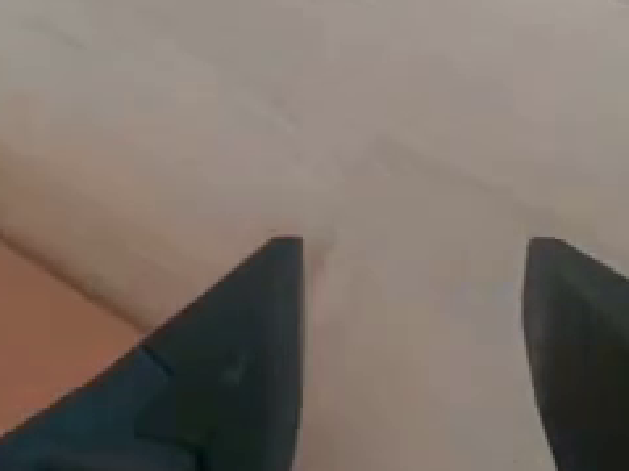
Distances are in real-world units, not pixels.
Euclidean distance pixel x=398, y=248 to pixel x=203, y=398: 129 millimeters
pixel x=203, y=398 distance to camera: 67 millimeters
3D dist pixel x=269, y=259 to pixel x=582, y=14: 105 millimeters
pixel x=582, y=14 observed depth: 171 millimeters
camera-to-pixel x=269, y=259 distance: 99 millimeters
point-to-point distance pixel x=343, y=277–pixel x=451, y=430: 41 millimeters
